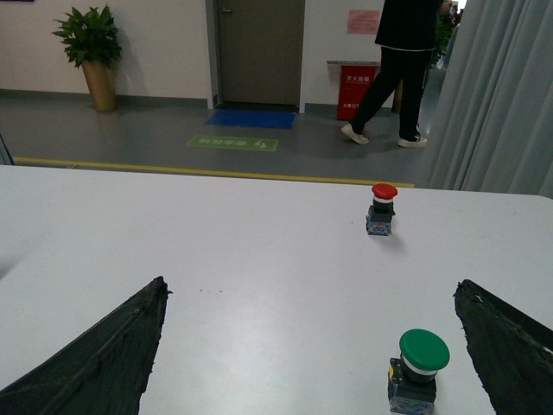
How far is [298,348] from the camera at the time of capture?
35.2 cm

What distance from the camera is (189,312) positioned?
392 millimetres

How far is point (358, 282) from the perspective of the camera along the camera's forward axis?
0.44 m

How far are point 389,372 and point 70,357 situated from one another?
1.006ft

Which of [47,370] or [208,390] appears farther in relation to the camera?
[208,390]

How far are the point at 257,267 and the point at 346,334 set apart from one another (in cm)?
14.8

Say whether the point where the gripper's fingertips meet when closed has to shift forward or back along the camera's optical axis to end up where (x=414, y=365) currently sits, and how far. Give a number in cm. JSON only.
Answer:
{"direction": "forward", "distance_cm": 16.1}

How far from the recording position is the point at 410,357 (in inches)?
10.29

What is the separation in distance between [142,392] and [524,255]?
0.57m

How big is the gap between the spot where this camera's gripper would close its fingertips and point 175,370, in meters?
0.28

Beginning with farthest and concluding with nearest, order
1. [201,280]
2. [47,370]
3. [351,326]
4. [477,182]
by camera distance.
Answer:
1. [477,182]
2. [201,280]
3. [351,326]
4. [47,370]

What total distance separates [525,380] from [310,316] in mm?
328

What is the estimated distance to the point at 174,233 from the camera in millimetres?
527

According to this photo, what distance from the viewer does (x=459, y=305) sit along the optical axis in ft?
0.33

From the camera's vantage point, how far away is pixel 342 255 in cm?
49.0

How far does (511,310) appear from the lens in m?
0.08

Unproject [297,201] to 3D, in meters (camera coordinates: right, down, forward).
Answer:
(0.036, -0.019, 0.620)

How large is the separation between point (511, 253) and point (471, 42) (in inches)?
36.29

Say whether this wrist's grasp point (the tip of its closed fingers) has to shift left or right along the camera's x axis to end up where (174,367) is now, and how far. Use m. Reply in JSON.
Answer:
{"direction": "left", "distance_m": 0.107}

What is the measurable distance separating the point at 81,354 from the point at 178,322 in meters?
0.33

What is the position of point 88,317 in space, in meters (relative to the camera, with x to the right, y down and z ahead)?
(-0.211, 0.119, 0.382)

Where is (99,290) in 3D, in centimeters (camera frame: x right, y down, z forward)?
(-21.7, 9.7, 41.8)

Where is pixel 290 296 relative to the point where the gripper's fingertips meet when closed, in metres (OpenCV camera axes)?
(0.008, 0.080, 0.318)

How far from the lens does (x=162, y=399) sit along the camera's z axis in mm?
303

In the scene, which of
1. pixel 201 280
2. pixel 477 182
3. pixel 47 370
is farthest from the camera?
pixel 477 182

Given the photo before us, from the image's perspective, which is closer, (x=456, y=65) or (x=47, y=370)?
(x=47, y=370)

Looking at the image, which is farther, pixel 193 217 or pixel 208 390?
pixel 193 217
